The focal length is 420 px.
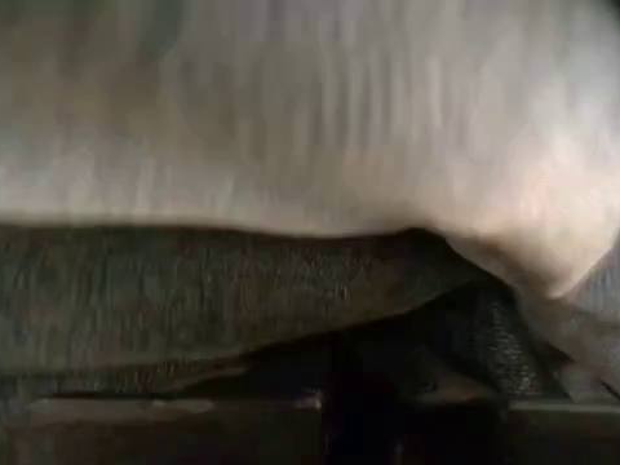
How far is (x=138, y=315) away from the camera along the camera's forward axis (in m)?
0.069

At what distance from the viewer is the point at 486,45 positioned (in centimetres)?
6.9

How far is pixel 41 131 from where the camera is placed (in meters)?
0.063

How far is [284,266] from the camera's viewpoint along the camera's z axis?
2.94 inches

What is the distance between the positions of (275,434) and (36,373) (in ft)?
0.177

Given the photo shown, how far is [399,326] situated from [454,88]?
0.044 m

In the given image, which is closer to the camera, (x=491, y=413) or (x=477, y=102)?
(x=491, y=413)

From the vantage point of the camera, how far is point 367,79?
67 mm

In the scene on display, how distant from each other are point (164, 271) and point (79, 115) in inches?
1.12

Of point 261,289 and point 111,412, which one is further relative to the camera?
point 261,289

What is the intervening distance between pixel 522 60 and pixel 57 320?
8.8 centimetres

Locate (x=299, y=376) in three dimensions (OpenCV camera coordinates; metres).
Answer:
(-0.002, 0.022, 0.063)

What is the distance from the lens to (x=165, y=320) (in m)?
0.070

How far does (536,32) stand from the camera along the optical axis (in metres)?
0.071

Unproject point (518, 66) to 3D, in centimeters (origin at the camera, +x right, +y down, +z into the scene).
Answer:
(3.4, -2.7, 7.0)

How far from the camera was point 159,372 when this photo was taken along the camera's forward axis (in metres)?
0.071

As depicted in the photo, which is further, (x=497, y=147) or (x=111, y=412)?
(x=497, y=147)

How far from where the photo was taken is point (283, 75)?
0.066 metres

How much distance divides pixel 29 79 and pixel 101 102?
0.44 inches

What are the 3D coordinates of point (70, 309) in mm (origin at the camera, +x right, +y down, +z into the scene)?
(-40, 13, 67)
